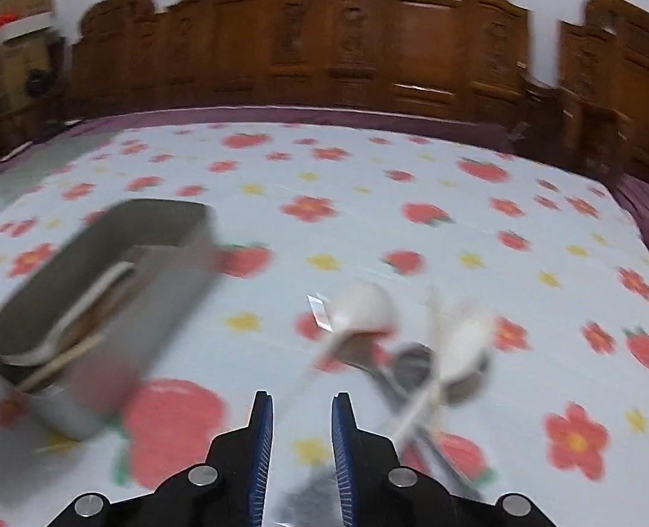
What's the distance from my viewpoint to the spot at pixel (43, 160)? 702 millimetres.
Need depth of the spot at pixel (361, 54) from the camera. 1138 millimetres.
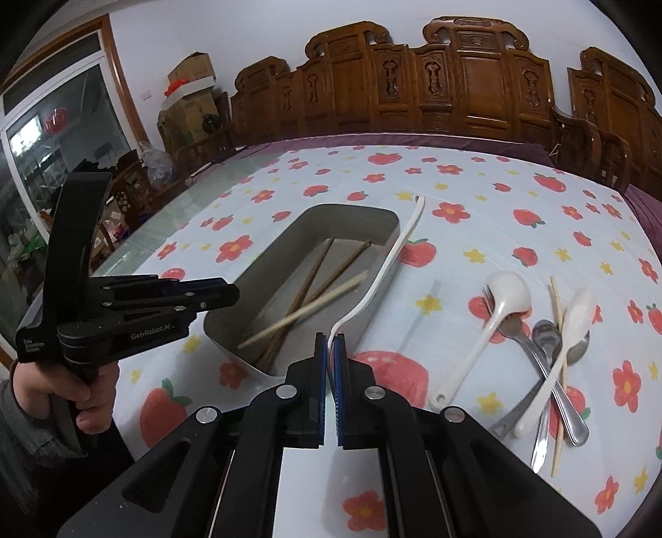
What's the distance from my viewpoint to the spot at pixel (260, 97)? 1406 millimetres.
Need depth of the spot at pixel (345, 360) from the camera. 99 millimetres.
